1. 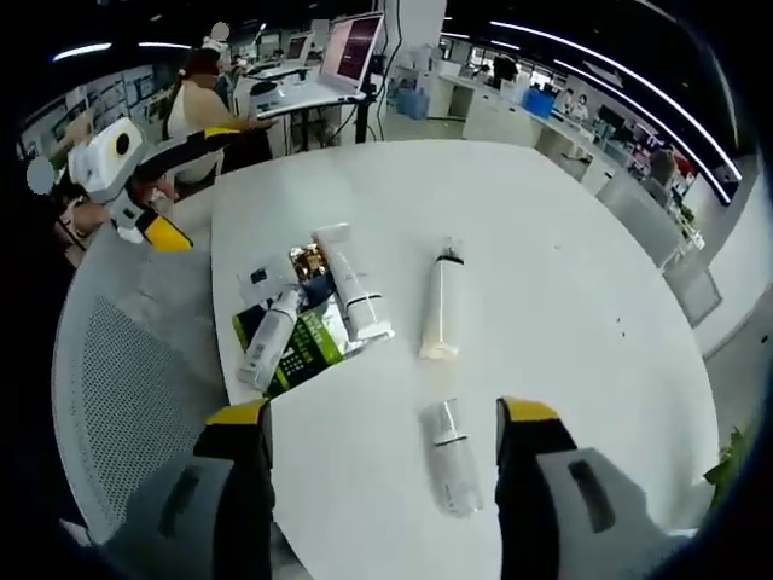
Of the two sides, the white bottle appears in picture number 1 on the left.
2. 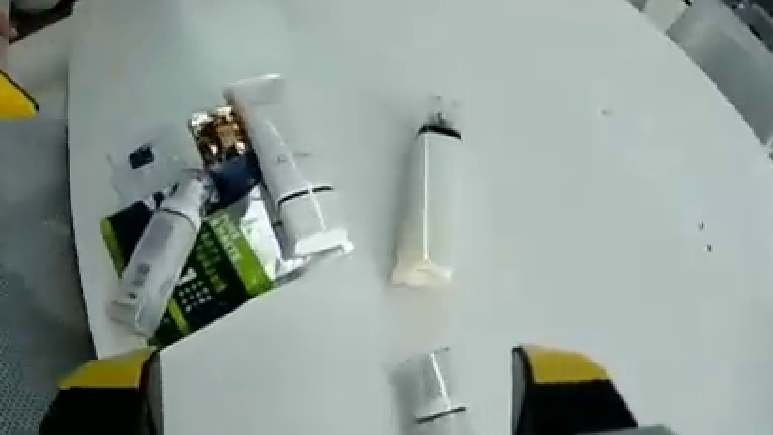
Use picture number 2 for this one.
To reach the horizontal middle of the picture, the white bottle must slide right.
